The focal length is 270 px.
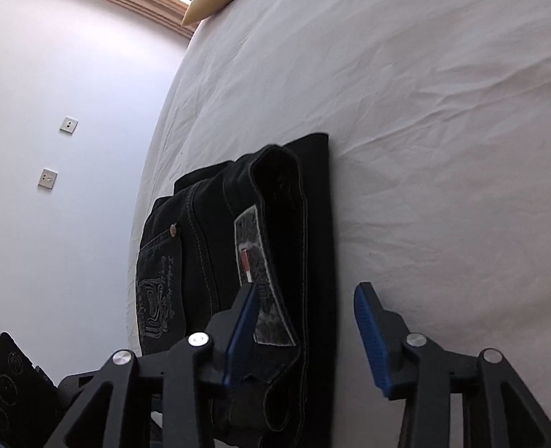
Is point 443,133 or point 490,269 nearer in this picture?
point 490,269

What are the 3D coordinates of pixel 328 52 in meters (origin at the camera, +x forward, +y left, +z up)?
(0.222, -0.048, 0.166)

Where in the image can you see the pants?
(300,266)

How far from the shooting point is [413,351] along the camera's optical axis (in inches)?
2.71

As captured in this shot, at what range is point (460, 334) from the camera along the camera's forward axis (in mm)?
94

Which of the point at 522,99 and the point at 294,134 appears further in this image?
the point at 294,134

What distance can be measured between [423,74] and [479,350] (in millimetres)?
169

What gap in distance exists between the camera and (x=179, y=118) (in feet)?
1.738

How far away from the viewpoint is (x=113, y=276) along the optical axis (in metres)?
1.123

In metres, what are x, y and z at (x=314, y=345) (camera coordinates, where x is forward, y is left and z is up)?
(0.140, -0.021, -0.068)

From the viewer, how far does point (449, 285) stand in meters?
0.105

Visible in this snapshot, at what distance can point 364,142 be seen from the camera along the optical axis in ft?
0.539

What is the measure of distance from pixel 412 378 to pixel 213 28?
942mm

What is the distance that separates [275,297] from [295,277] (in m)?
0.021

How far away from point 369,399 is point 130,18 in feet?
8.237

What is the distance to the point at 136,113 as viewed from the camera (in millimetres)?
1424

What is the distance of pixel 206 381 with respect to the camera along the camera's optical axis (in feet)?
0.226

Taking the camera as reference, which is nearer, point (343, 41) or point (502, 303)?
point (502, 303)

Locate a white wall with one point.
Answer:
(41, 90)
